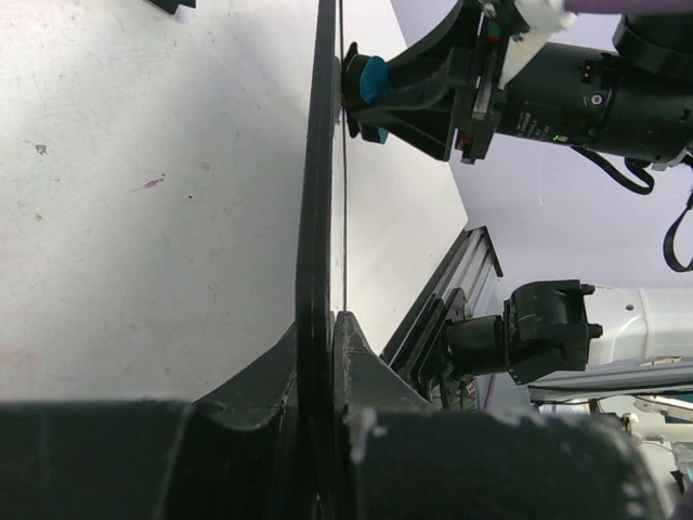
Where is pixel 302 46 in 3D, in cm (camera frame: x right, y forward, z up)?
(-3.9, 41.6, 18.9)

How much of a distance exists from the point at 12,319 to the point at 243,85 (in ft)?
0.717

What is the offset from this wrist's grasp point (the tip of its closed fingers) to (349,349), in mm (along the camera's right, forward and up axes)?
(6, -43, -2)

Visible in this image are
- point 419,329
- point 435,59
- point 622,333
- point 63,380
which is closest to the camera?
point 63,380

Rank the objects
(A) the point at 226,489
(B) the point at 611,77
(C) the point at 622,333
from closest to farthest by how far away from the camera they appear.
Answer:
1. (A) the point at 226,489
2. (B) the point at 611,77
3. (C) the point at 622,333

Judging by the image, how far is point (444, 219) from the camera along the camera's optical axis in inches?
24.87

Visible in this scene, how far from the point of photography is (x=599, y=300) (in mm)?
433

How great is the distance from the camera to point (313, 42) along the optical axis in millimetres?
433

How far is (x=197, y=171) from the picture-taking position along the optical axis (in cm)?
27.7

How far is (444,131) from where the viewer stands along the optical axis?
311mm

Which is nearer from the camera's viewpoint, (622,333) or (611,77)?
(611,77)

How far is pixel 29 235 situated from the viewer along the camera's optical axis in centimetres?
19.0

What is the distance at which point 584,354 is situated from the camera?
42.2 cm

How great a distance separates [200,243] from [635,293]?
0.386 m

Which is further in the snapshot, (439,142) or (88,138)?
(439,142)

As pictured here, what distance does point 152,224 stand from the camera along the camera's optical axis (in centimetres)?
24.1

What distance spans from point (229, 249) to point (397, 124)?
145mm

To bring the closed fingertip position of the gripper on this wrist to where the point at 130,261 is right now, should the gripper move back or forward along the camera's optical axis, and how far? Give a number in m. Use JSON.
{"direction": "forward", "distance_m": 0.077}

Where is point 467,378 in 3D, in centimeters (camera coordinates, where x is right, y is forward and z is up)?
(13.7, 52.8, -13.4)

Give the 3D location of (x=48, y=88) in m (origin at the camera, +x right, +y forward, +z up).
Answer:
(-0.135, 0.211, 0.078)

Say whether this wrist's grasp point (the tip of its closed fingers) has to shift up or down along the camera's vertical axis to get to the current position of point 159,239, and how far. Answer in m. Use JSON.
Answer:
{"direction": "up", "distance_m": 0.029}

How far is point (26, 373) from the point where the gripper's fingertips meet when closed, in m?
0.124

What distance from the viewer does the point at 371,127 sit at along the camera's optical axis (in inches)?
13.64

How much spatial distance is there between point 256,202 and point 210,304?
84mm

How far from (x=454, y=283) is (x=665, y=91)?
0.376 meters

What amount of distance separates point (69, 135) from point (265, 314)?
0.145m

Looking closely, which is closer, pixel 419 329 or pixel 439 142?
pixel 439 142
